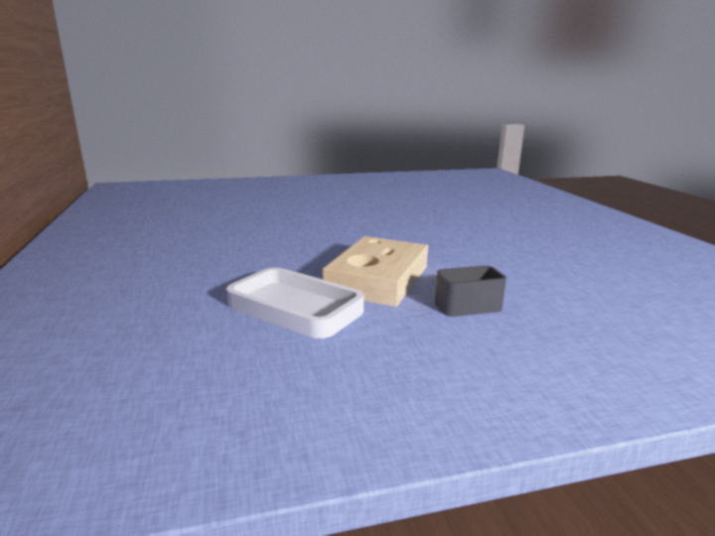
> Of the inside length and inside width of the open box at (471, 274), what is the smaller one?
0.037 meters
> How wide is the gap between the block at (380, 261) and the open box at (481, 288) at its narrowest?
0.039 meters
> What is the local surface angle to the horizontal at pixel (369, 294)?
90°
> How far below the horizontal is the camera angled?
22°
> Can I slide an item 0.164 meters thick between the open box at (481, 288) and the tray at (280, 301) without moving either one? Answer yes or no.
no
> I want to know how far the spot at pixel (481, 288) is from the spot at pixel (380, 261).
0.134 meters
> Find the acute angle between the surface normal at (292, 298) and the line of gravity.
0°
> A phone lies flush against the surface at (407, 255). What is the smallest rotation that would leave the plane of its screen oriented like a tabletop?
0°
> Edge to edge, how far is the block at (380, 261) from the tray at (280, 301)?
0.005 meters
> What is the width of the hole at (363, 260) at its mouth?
0.042 meters
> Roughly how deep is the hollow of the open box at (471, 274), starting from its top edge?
0.038 meters
